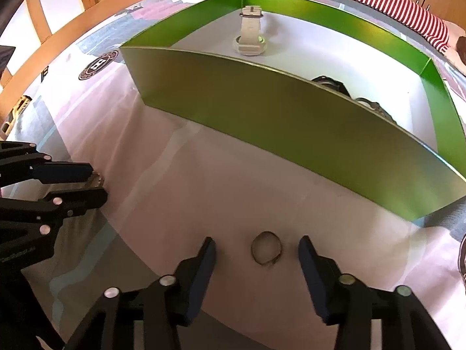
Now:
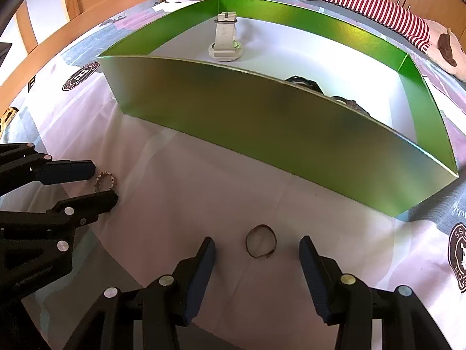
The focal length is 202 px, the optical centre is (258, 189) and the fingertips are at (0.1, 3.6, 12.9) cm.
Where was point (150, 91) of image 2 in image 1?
[175, 85]
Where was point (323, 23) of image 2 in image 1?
[345, 21]
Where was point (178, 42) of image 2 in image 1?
[201, 35]
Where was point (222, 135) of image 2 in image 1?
[249, 134]
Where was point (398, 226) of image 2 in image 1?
[414, 231]
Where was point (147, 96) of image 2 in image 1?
[169, 88]
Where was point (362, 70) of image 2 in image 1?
[384, 71]
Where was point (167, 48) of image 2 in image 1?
[190, 40]
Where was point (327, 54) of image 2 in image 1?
[350, 53]
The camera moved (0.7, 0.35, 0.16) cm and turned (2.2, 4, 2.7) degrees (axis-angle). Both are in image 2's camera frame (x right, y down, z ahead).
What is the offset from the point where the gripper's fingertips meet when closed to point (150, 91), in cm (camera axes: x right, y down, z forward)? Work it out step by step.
In image 1: (175, 85)
Lens distortion: too large to triangulate
Depth: about 12.0 cm
Right of the camera: about -7.9 cm
Down from the camera: about -7.2 cm
From the fingertips = (right, down, depth) - fingertips = (-7.9, -7.2, 12.0) - (0.1, 3.6, 12.9) = (-8.0, -10.8, -0.9) cm
Between the fingers? no
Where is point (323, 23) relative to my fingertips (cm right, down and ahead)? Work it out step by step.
In image 1: (345, 21)
Lens distortion: too large to triangulate
Depth: about 18.0 cm
Right of the camera: about 8.2 cm
Down from the camera: about -20.9 cm
From the fingertips = (right, down, depth) - fingertips = (8.2, -20.9, 18.0) - (0.1, 3.6, 12.9) = (8.1, -24.5, 5.1) cm
Between the fingers? no
